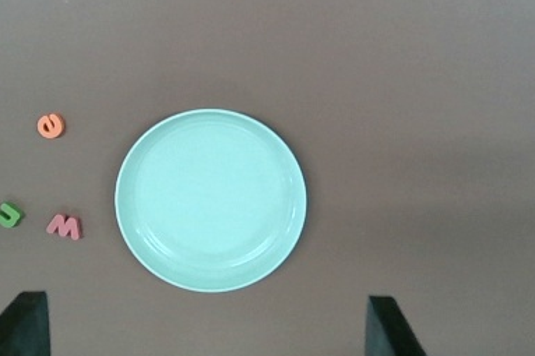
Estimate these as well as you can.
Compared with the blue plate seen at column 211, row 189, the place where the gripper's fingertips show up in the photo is lower.
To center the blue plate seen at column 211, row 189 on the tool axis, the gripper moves 0.024 metres to the left and 0.072 metres down.
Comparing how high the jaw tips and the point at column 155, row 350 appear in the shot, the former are higher.
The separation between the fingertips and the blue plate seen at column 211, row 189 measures 0.419 metres.
